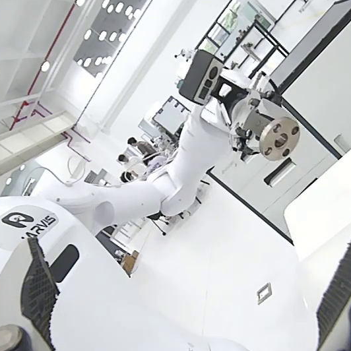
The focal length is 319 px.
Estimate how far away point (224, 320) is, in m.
2.400
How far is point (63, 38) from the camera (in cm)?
542.8
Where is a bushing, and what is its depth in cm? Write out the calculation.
Position in the image: (278, 138)
Endpoints: (262, 155), (296, 121)
Span in the image = sqrt((296 - 262)**2 + (155 - 121)**2) = 48 px
True span ~ 5.6 cm
Distance = focal length * true span / span in the image = 319 * 5.6 / 48 = 37.2 cm
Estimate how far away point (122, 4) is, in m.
5.369
